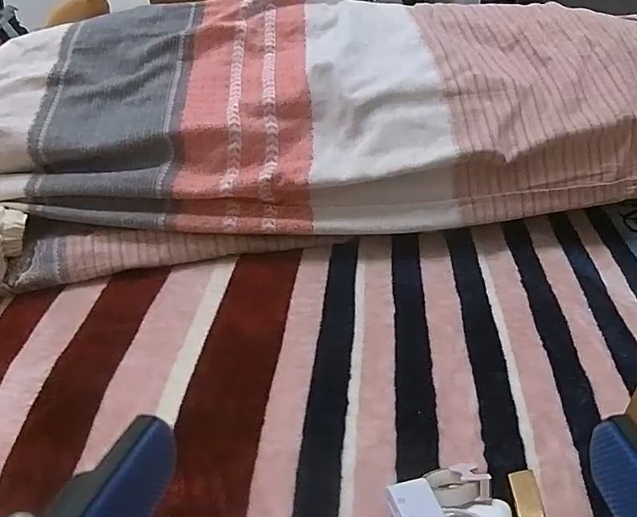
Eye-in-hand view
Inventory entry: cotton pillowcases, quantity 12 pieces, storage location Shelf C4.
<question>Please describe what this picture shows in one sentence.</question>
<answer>The picture shows a folded cloth with grey, coral, white and pink sections lying across a striped fabric surface, with small white and gold-coloured items near the bottom and two blue gripper tips at the lower edges.</answer>
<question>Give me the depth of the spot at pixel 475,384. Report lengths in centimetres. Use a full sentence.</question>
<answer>The camera sees the spot at pixel 475,384 at a depth of 38.6 cm.</answer>
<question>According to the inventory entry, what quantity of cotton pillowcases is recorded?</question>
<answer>12 pieces.</answer>
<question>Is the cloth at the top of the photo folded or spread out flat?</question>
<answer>Folded.</answer>
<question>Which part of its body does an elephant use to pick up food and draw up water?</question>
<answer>An elephant uses its trunk to pick up food and draw up water.</answer>
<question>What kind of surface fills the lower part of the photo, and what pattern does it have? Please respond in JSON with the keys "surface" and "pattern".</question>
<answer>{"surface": "soft fabric, such as a blanket", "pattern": "stripes"}</answer>
